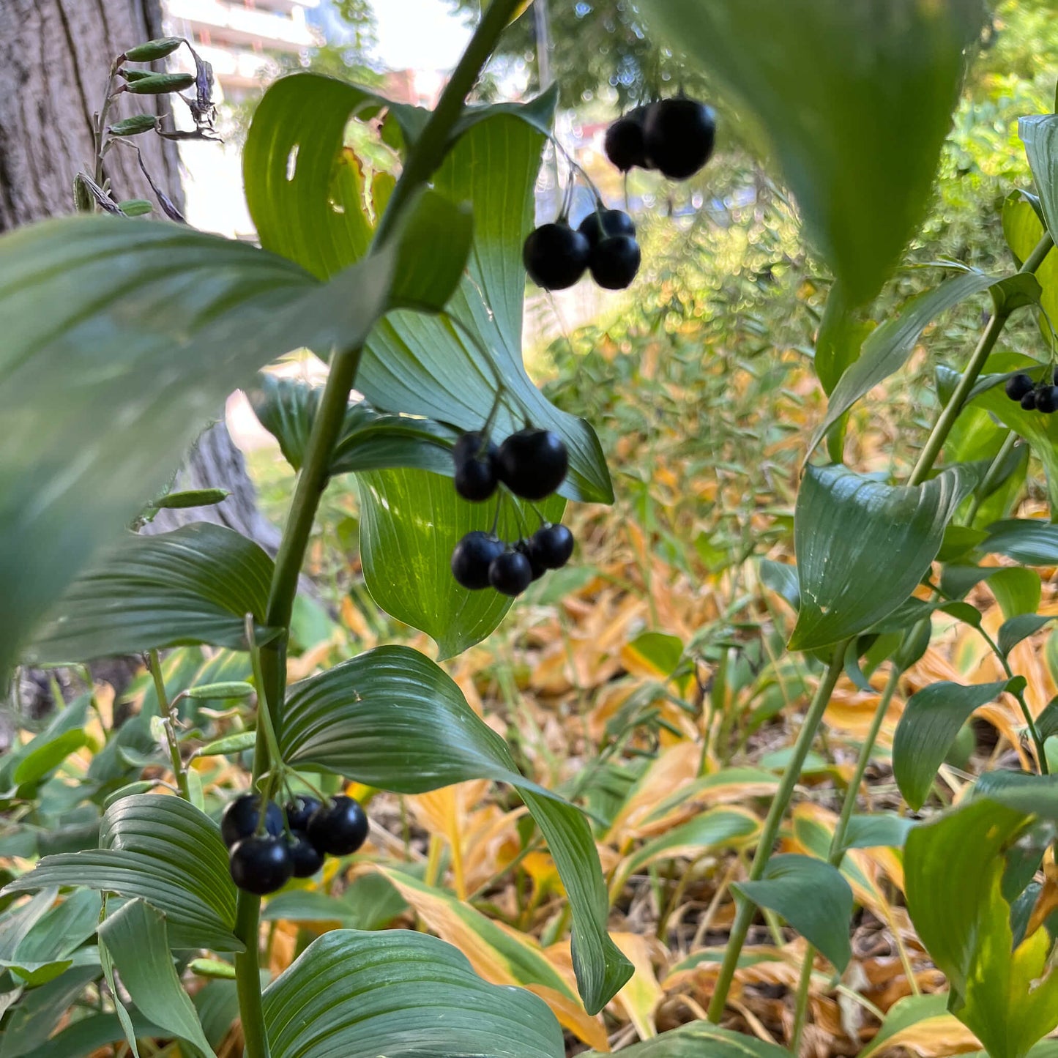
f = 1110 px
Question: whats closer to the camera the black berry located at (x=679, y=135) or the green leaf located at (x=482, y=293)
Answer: Of the black berry located at (x=679, y=135) and the green leaf located at (x=482, y=293), nearest the camera position is the black berry.

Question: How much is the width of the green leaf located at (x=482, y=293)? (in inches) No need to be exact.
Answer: The green leaf located at (x=482, y=293) measures 2 inches across.

